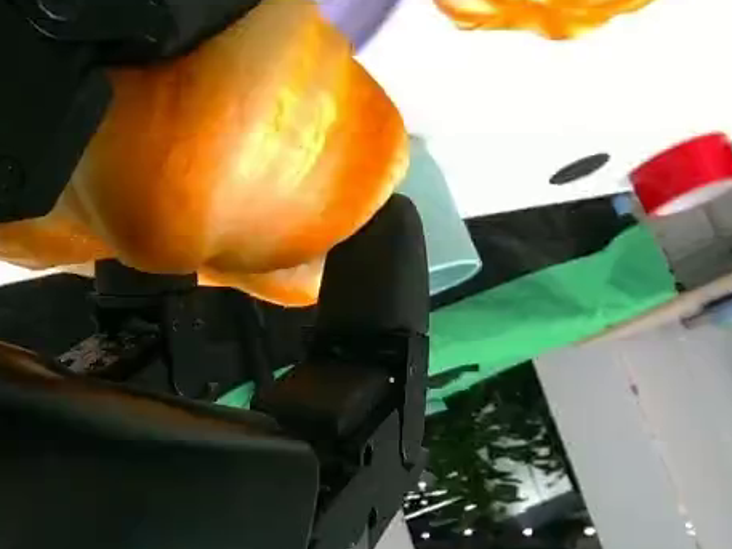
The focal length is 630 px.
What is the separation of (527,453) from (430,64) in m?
4.332

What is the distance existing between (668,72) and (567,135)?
83mm

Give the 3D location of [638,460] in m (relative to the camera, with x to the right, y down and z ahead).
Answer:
(1.043, 0.717, 2.447)

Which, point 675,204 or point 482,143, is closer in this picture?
point 482,143

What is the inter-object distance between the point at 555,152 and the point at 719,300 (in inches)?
67.45

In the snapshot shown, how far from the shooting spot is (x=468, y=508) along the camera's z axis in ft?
13.869

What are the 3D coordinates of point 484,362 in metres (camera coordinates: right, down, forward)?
(0.198, 0.149, 1.070)

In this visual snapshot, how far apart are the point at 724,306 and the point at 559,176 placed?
165.7cm

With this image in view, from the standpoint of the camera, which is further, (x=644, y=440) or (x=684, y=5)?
(x=644, y=440)

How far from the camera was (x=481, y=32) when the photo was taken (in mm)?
337

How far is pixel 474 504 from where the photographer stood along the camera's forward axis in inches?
165.46

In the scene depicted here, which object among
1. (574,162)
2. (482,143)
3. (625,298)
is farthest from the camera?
(625,298)

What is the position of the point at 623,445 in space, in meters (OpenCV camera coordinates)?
(1.005, 0.673, 2.491)

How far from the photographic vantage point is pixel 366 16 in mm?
252

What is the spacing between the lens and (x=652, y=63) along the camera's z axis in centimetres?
43.6

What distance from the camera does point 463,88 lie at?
1.276ft

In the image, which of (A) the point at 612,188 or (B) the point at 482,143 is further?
(A) the point at 612,188

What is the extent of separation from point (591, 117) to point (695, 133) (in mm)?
176

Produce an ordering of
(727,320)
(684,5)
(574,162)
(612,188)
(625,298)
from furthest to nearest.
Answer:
(727,320) > (625,298) > (612,188) > (574,162) > (684,5)

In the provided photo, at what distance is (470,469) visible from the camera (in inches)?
167.06

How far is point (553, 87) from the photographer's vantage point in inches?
16.75

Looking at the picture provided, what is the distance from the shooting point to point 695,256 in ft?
6.437

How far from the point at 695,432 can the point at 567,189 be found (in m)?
2.172
